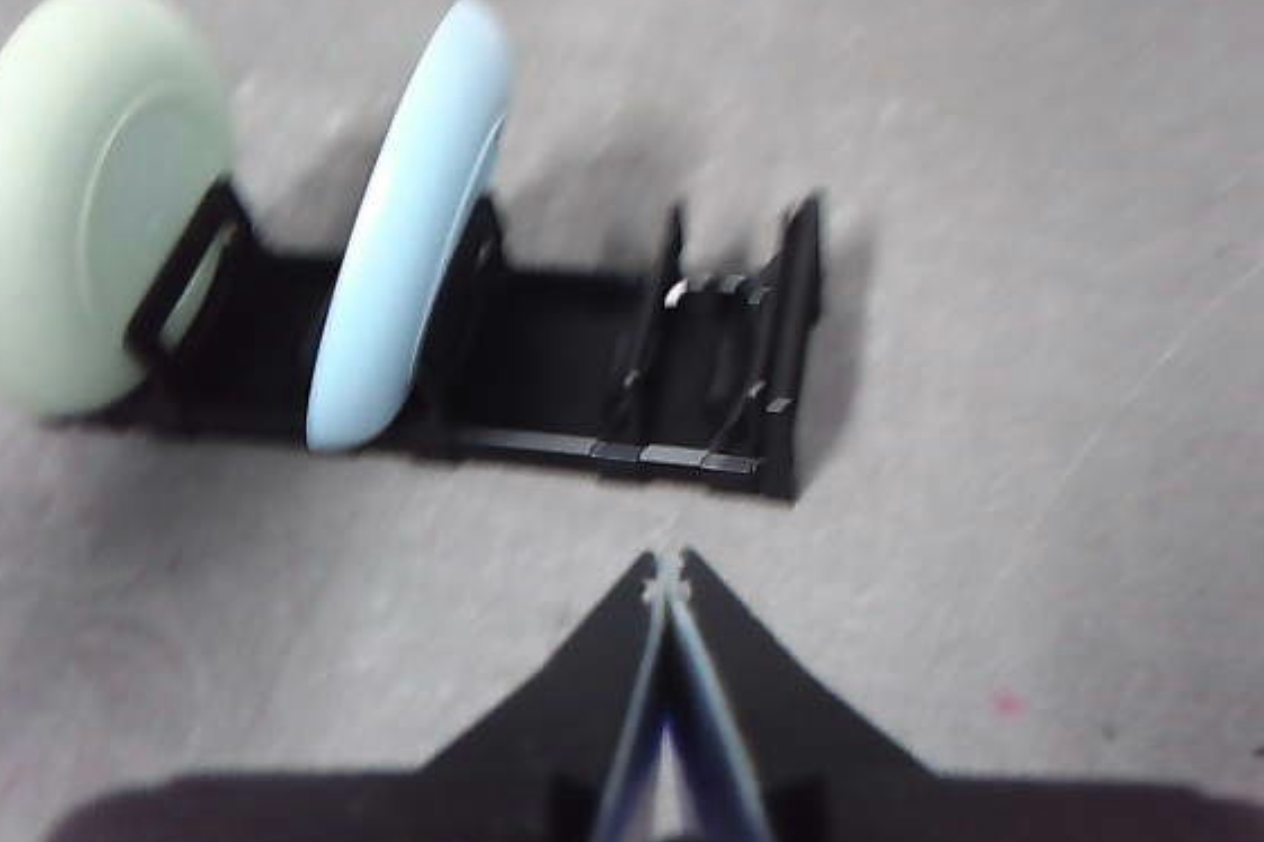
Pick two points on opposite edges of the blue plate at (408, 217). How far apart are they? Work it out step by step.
Real size ~ 19.1 cm
Edge pixels: (326, 452), (492, 11)
Size in the image = sqrt((492 - 326)**2 + (452 - 11)**2) = 471 px
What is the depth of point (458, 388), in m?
0.50
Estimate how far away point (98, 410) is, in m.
0.52
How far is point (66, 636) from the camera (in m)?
0.47
